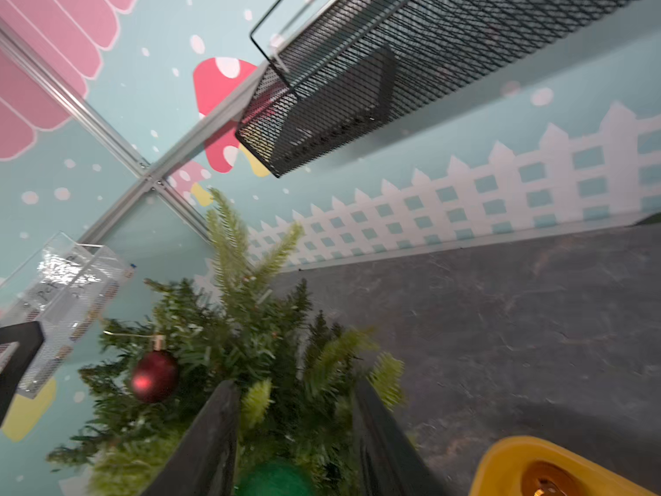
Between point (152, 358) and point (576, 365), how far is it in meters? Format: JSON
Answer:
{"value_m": 0.451}
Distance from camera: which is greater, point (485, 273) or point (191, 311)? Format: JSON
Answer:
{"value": "point (485, 273)"}
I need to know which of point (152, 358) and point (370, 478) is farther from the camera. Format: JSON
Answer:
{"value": "point (152, 358)"}
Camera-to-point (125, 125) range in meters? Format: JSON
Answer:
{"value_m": 0.657}
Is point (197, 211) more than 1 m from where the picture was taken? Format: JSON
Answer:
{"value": false}
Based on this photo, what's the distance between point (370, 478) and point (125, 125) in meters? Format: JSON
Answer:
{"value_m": 0.849}
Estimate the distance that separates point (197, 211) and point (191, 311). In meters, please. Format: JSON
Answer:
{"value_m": 0.722}
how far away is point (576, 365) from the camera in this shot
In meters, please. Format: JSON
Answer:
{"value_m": 0.382}
